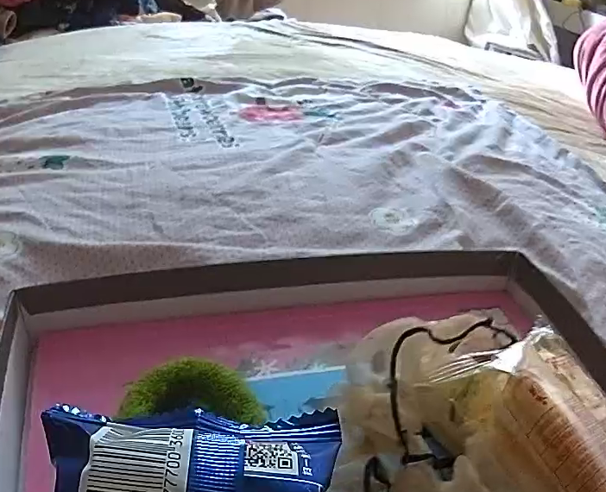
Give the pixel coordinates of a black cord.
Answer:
[407, 457]

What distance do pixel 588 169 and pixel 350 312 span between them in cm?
43.8

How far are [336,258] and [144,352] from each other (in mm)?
116

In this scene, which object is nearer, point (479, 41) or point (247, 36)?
point (247, 36)

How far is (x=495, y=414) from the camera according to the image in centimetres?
14.6

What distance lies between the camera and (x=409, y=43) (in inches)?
50.77

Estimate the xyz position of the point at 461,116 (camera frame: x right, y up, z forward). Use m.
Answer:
(0.211, 0.176, 0.669)

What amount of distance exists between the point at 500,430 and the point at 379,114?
52.6cm

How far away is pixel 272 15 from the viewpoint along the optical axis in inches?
82.54

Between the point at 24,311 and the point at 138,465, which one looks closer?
the point at 138,465

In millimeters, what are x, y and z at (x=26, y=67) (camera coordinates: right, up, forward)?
(-501, 374, 899)

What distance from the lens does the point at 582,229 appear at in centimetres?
44.2

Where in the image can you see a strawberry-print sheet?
(16, 198)

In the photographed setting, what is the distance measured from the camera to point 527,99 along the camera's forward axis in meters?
0.929

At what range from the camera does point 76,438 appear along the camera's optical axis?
0.101m

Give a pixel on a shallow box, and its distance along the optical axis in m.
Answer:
(256, 277), 0.285 m

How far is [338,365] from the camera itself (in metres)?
0.261

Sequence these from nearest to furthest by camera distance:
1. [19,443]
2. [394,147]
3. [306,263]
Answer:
[19,443]
[306,263]
[394,147]

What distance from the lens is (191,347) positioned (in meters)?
0.257

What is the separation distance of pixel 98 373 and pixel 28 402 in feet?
0.121
